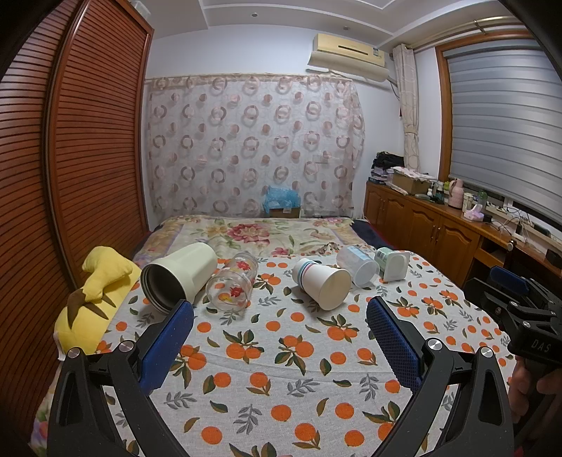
[INFO] the spot at pixel (259, 413) distance to camera (m): 0.17
[INFO] camera range to the spot at pixel (432, 230) (m): 1.35
[INFO] depth at the spot at pixel (206, 183) (m): 2.09
[INFO] camera distance the spot at pixel (251, 133) minus the spot at pixel (250, 393) (m): 1.78
